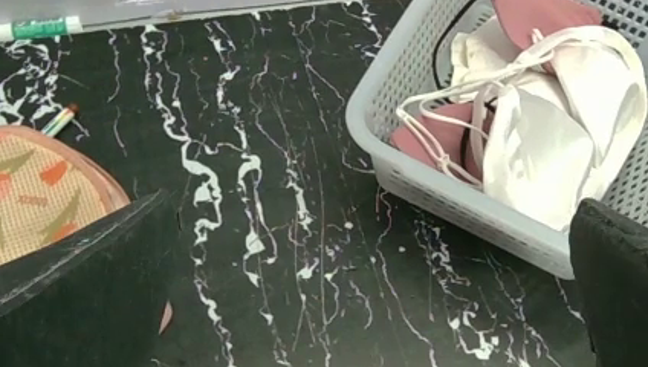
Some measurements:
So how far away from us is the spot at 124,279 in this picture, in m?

The spot at 124,279 sits about 0.125 m away.

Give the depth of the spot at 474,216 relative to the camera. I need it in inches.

I'd estimate 20.3 in.

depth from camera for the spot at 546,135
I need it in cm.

It's 54.4 cm away.

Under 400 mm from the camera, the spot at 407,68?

No

